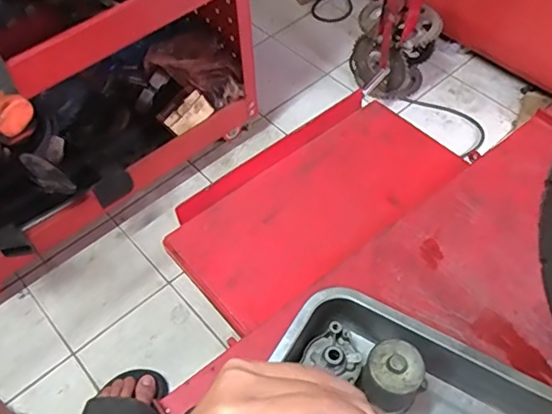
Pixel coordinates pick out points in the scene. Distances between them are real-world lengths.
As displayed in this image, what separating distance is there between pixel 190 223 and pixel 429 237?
28.1 cm

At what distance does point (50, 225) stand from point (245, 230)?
44.1cm

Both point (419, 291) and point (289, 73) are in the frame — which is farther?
point (289, 73)

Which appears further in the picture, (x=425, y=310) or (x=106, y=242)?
(x=106, y=242)

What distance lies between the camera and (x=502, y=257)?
59.2 cm

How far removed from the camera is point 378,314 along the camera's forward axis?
1.720 ft

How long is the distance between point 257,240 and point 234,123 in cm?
50.8

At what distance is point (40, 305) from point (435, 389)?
2.355 ft

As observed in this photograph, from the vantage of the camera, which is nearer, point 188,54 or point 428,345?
point 428,345

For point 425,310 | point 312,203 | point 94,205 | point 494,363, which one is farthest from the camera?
point 94,205

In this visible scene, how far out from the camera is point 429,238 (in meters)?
0.61

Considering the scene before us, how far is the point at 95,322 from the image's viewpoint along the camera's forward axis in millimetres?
916

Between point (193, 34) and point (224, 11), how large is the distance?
0.08 meters

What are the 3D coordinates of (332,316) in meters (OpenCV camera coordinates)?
(0.057, 0.112, 0.542)

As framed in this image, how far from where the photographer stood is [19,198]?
948 millimetres

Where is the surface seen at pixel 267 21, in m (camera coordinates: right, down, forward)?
(-0.023, -0.473, 1.382)

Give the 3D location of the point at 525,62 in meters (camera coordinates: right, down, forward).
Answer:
(0.546, -0.315, 1.192)

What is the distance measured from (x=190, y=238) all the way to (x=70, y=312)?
418 mm

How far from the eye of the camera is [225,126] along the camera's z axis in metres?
1.09

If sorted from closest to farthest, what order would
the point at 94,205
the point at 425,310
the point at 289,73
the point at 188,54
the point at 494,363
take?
the point at 494,363 → the point at 425,310 → the point at 94,205 → the point at 188,54 → the point at 289,73

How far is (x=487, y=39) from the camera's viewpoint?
1231 millimetres

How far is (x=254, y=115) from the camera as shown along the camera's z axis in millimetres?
1106

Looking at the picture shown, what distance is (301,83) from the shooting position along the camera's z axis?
1255 millimetres
